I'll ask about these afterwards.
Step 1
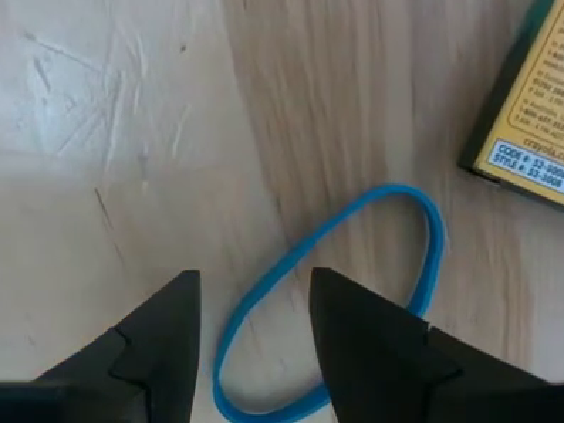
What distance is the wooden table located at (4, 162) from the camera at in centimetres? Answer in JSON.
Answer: {"estimate_cm": 9.4}
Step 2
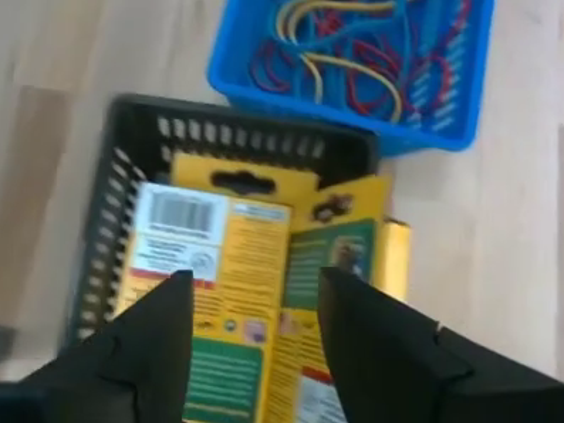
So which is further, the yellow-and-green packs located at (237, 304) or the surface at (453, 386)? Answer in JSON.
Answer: {"estimate": "yellow-and-green packs located at (237, 304)"}
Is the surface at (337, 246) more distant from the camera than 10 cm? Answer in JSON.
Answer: {"estimate": true}
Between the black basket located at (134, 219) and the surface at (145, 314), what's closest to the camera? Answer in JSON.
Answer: {"estimate": "surface at (145, 314)"}
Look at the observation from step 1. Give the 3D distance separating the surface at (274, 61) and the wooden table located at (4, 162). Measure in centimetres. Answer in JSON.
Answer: {"estimate_cm": 6.4}
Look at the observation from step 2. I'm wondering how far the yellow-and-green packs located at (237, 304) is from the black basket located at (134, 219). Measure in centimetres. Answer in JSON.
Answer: {"estimate_cm": 6.1}
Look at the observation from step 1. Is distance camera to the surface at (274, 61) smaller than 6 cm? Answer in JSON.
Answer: {"estimate": false}
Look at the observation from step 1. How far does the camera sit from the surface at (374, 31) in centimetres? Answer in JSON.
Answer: {"estimate_cm": 10.4}
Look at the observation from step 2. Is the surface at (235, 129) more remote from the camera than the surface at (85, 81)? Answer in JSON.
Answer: {"estimate": false}
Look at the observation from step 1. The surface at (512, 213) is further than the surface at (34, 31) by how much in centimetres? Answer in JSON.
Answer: {"estimate_cm": 3.1}
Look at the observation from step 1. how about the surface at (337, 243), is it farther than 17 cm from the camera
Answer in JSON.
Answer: {"estimate": false}
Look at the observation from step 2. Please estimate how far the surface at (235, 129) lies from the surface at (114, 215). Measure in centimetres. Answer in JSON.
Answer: {"estimate_cm": 6.3}
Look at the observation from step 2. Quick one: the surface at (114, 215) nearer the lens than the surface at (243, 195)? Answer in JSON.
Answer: {"estimate": true}
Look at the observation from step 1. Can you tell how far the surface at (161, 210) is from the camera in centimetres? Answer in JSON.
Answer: {"estimate_cm": 10.3}
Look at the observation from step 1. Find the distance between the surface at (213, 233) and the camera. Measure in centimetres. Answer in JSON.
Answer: {"estimate_cm": 10.7}
